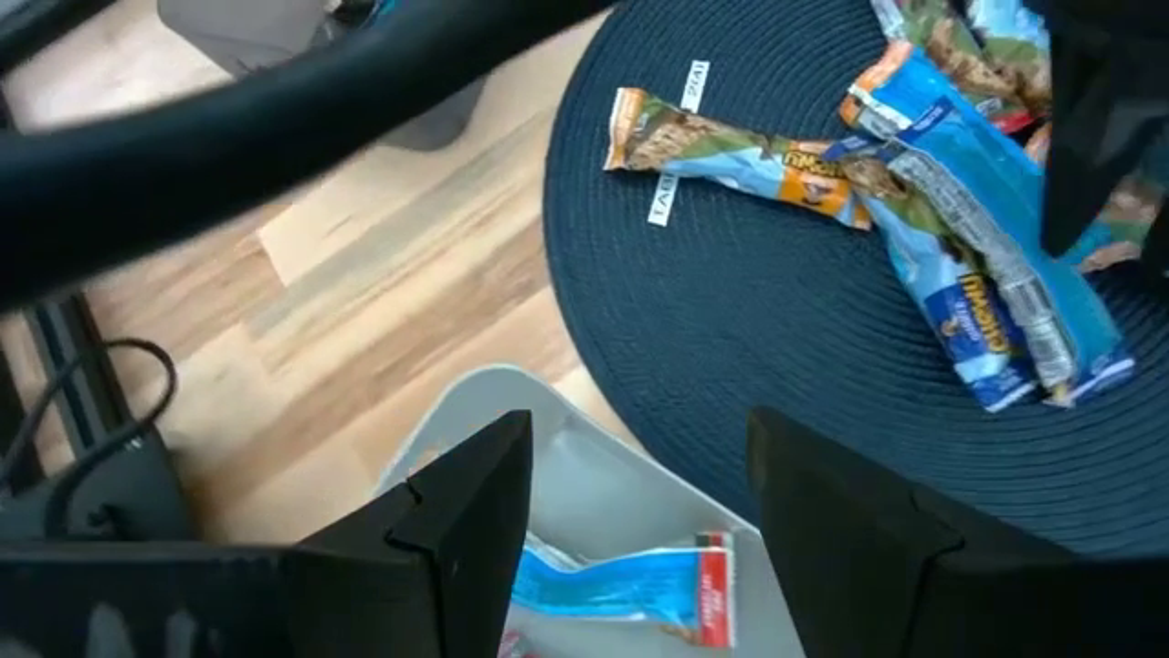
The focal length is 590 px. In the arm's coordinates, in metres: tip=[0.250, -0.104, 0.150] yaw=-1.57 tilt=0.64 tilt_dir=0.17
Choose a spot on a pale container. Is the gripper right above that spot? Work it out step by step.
Pale container: pixel (457, 412)
Spot straight below the gripper: (656, 470)
Offset right in the image ~ -0.069 m
Offset up in the image ~ 0.019 m
Image right, in the arm's axes = (cos(yaw), sin(yaw)) = (cos(-1.57), sin(-1.57)) = (0.001, -1.000)
Image up, in the arm's axes = (-sin(yaw), cos(yaw)) = (1.000, 0.001)
Move = offset right * image right + offset up * image up = -0.069 * (0.001, -1.000) + 0.019 * (1.000, 0.001) = (0.019, 0.069) m
Target = tip + move = (0.250, -0.104) + (0.019, 0.069) = (0.269, -0.035) m
Distance to move = sqrt(0.019**2 + 0.069**2) = 0.072 m
Lined up (within 0.02 m)? 0.072 >= 0.02, so no
